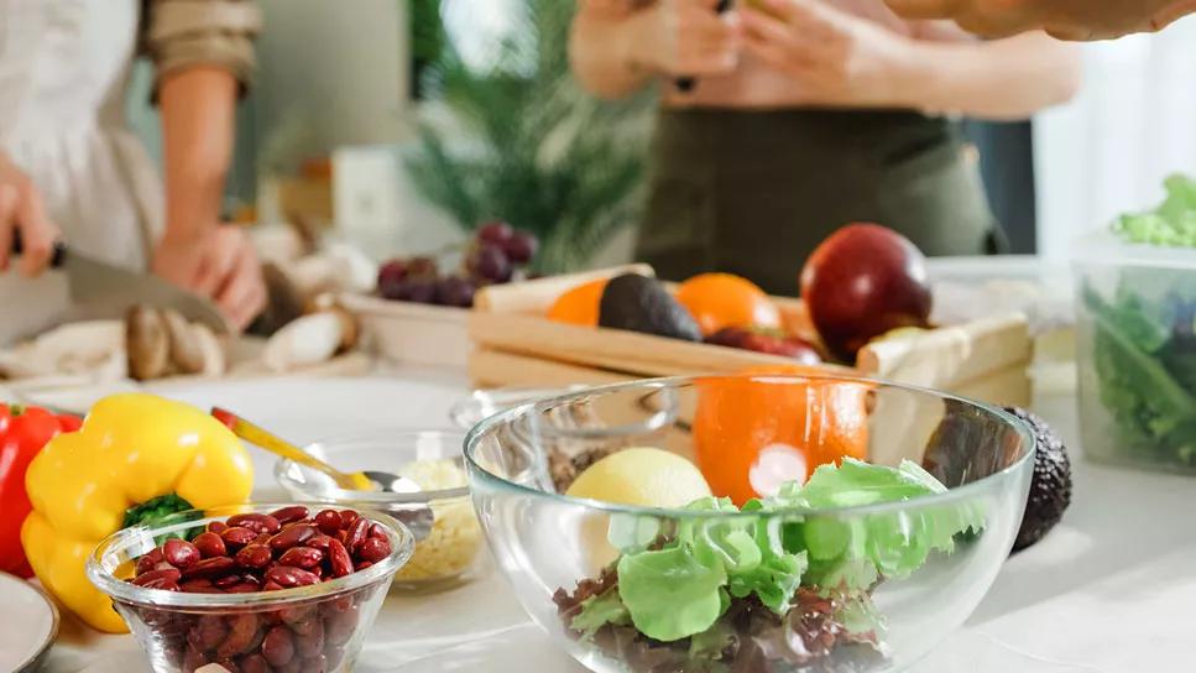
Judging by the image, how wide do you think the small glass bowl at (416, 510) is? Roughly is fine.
~0.09 metres
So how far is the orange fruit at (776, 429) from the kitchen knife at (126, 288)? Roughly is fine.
~0.60 metres
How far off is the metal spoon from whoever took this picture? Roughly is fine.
~0.93 metres
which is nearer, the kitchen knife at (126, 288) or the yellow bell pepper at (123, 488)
the yellow bell pepper
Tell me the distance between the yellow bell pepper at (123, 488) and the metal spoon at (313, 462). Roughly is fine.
~0.10 metres
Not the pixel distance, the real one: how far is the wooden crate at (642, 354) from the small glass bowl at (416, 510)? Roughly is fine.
~0.29 metres
